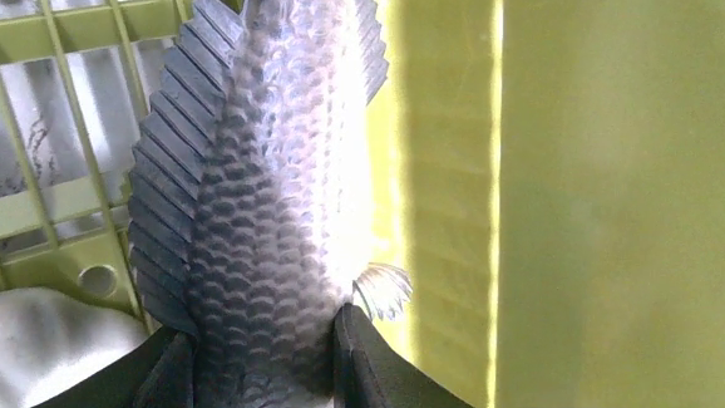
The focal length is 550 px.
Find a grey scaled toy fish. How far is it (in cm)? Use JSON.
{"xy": [250, 177], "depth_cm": 11.0}
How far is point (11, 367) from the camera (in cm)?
12.5
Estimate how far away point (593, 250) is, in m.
0.14
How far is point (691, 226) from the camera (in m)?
0.12
